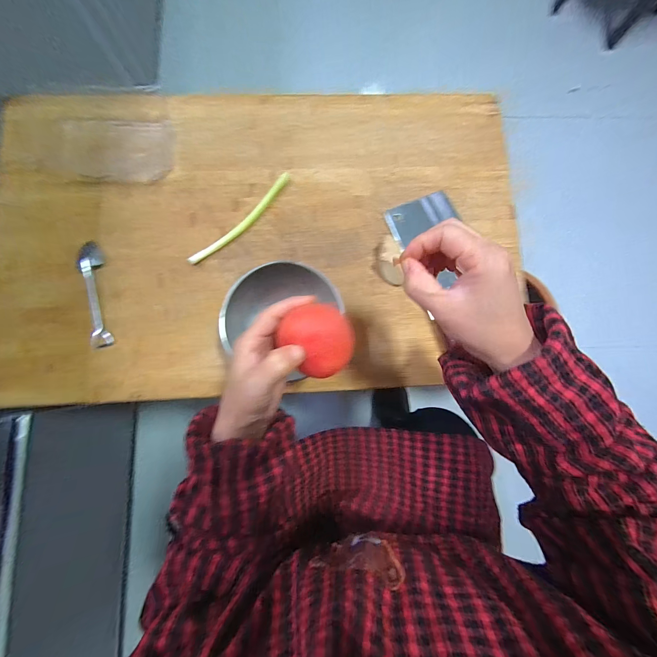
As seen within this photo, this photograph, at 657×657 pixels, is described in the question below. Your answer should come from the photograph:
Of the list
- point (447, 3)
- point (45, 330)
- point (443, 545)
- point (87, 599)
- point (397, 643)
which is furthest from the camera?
point (447, 3)

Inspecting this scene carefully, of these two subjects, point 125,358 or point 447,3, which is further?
point 447,3

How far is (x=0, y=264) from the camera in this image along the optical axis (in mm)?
393

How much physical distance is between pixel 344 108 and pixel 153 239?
0.351m

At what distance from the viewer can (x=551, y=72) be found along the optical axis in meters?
1.269

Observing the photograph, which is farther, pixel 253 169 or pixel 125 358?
pixel 253 169

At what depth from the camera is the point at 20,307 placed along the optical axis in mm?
382

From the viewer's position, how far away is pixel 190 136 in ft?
1.404

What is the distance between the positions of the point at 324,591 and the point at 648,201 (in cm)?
135.7

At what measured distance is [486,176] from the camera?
0.435 meters

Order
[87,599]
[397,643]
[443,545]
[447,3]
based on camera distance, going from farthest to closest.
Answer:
[447,3]
[87,599]
[443,545]
[397,643]

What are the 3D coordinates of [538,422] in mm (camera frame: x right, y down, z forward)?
(158, 71, 215)

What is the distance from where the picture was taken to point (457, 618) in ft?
0.623

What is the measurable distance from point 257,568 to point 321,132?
0.559 metres

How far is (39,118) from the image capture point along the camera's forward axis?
0.411 metres

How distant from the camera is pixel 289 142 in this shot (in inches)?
17.53

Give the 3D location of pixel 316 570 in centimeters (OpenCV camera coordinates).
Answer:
(-1.0, 19.5, 23.1)

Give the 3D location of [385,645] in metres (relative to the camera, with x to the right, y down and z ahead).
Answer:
(0.036, 0.198, 0.179)

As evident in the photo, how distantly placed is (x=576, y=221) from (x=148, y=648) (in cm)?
152.3

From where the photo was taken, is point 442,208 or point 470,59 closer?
point 442,208

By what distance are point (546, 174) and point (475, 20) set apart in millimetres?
805

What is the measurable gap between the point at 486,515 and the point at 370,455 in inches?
6.10

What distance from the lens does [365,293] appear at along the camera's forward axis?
0.404m
